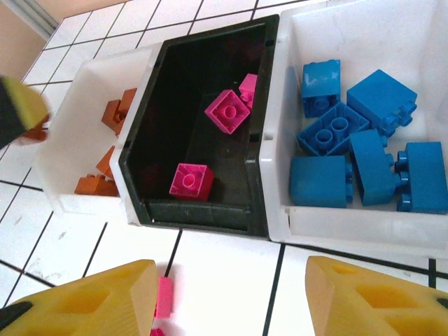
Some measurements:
How far from the camera would you say the black container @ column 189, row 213 is? Looks like 22.5 centimetres.
What is the pink lego's position relative to the fingertips, in the tool frame? Travel 5.2 centimetres left, 12.5 centimetres down and 9.0 centimetres forward.
Left or right: which way must the jaws travel to line up with the black container? Left for the black container.
